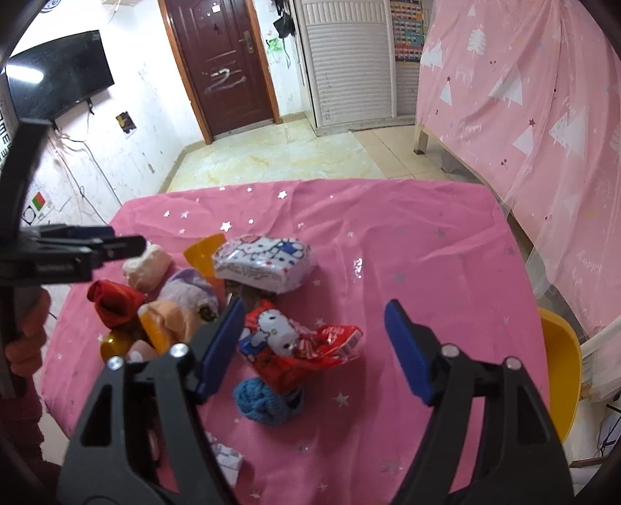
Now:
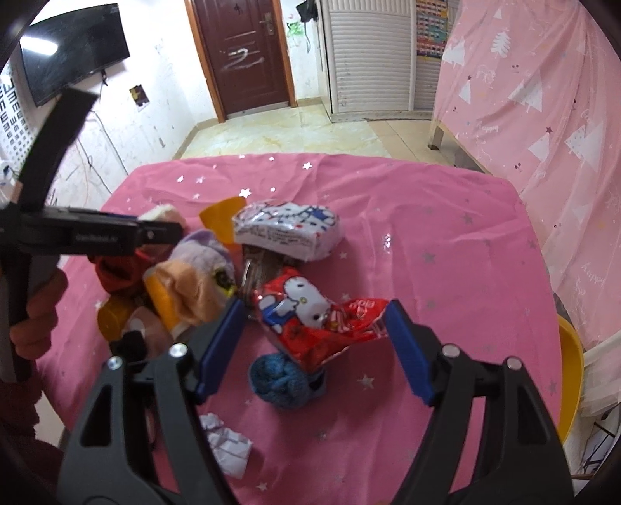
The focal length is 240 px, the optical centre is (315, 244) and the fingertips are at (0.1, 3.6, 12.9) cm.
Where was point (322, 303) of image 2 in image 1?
[291, 333]
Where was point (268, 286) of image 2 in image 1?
[247, 317]
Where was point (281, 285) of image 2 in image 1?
[255, 318]
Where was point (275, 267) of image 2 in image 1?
[254, 299]
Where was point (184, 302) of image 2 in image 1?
[174, 336]
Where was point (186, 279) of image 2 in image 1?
[173, 317]
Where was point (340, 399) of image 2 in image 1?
[317, 416]
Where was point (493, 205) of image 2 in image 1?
[469, 215]
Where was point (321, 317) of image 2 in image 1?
[291, 346]
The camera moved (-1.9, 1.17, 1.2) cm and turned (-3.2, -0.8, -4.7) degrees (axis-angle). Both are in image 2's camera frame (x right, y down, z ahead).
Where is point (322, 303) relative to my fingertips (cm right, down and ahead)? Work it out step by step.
Match in image 1: (291, 333)
Lens distortion: small
With the camera's turn undone = (291, 333) rotated by (3.2, 0.8, 4.7) degrees = (288, 316)
Parallax in x = 288 − 322 = -34 px
Pixels from centre = 288 − 315 = -27 px
Depth = (focal length × move right − pixels from centre × move ahead) ÷ parallax = (240 × (-1.9) − (-27) × 1.2) ÷ (-34) = (-456 − (-32.4)) ÷ (-34) = -423.6 ÷ (-34) = 12.5 cm
Right of the camera = (x − centre x) × depth ÷ focal length = (322 − 315) × 12.5 ÷ 240 = 0.4 cm
Down from the camera = (y − centre y) × depth ÷ focal length = (303 − 244) × 12.5 ÷ 240 = 3.1 cm
Offset = (right, down, depth) − fingertips = (0.4, 3.1, 12.5) − (0.1, 3.6, 12.9) = (0.3, -0.5, -0.4) cm
Would the fingertips close on that exact spot? yes
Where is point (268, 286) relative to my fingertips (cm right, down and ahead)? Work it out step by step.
Match in image 1: (247, 317)
Lens distortion: too large to triangulate
Depth by eye ≈ 12.6 cm
Right of the camera = (x − centre x) × depth ÷ focal length = (268 − 315) × 12.6 ÷ 240 = -2.5 cm
Down from the camera = (y − centre y) × depth ÷ focal length = (286 − 244) × 12.6 ÷ 240 = 2.2 cm
Offset = (right, down, depth) − fingertips = (-2.5, 2.2, 12.6) − (0.1, 3.6, 12.9) = (-2.6, -1.4, -0.3) cm
Would the fingertips close on that exact spot? maybe
